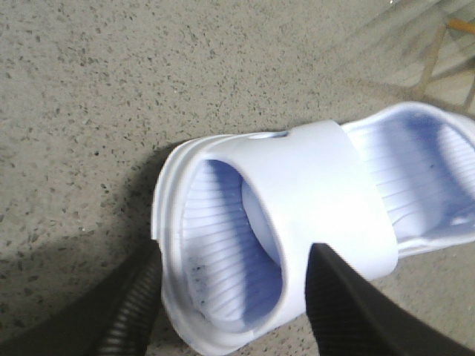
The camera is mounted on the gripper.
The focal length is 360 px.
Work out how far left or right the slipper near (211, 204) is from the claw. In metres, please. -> Best guess: 0.011 m left.
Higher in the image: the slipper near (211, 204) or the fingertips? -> In the image, the slipper near (211, 204) appears higher than the fingertips.
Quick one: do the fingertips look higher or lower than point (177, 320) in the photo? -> In the photo, the fingertips appear higher than point (177, 320).
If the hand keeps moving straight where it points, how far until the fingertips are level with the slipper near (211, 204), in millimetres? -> 55 mm ahead.
